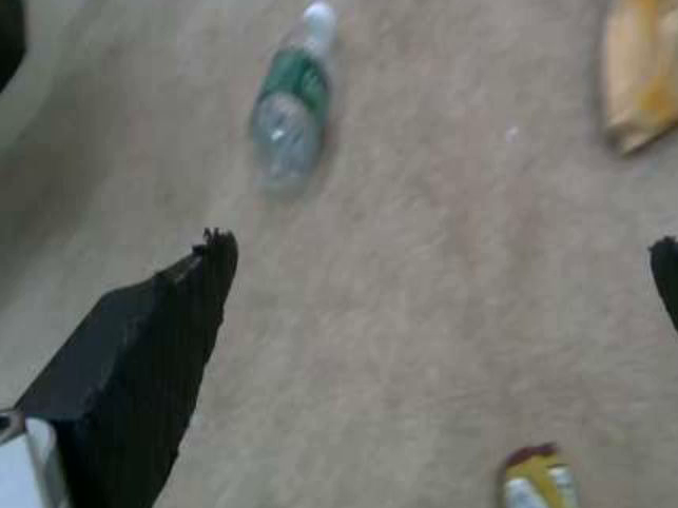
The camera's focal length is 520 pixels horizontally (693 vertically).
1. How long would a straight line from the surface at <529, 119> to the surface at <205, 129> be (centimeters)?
31.9 centimeters
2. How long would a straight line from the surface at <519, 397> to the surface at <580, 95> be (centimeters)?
22.7 centimeters
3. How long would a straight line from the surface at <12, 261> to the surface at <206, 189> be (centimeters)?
18.7 centimeters
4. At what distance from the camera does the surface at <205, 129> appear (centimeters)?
53.9 centimeters
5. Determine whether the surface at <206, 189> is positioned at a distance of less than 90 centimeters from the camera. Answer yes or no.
yes
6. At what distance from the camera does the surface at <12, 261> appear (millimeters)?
514 millimeters
